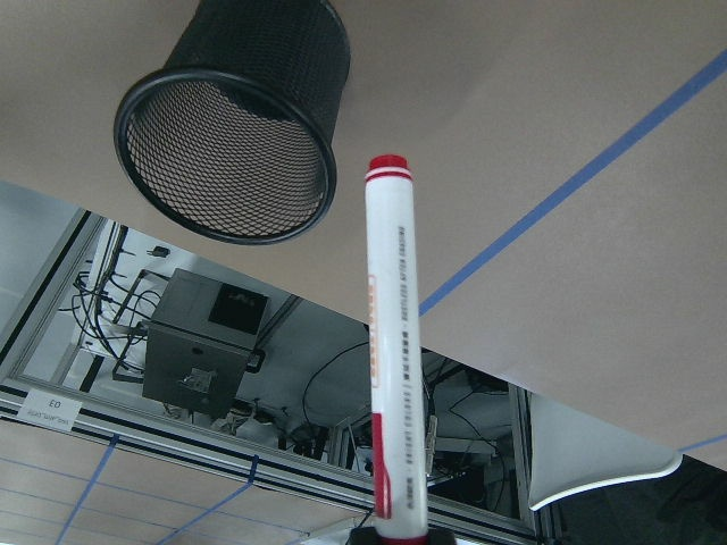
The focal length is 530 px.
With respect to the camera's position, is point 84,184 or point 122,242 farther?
point 122,242

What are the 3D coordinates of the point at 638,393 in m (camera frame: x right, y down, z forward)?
(0.273, 0.118, 0.522)

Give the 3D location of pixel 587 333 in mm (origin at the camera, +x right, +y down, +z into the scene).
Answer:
(192, 50, 452)

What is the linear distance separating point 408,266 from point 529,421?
4.424 feet

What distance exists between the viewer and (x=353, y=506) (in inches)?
40.44

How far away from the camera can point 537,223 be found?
36.2cm

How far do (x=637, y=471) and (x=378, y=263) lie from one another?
0.944 m

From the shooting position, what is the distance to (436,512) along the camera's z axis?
1.123 metres

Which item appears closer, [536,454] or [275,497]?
[275,497]

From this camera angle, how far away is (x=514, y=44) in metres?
0.270

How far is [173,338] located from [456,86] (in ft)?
4.472

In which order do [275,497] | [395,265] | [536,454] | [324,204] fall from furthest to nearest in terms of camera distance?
[536,454] → [275,497] → [324,204] → [395,265]

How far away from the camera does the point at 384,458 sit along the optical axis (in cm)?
13.7

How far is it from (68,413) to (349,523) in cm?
58.0

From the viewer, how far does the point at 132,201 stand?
0.380m

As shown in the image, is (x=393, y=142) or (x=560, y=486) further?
(x=560, y=486)

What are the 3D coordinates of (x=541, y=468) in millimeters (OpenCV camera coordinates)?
(372, 406, 1104)

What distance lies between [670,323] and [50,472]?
1111 millimetres

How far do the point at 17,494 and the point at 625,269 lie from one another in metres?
1.356

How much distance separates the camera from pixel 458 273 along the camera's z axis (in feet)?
1.344

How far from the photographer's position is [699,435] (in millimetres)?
583

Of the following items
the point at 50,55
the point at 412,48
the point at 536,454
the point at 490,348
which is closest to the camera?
the point at 412,48

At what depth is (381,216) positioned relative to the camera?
0.482 ft
